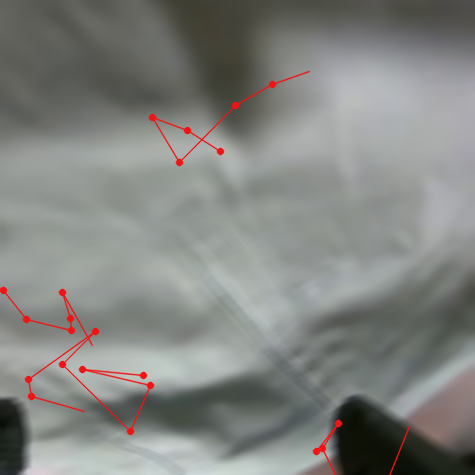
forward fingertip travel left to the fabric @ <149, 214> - 6.6 cm
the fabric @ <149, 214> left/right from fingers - left by 1.0 cm
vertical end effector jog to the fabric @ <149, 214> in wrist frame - up by 2.0 cm
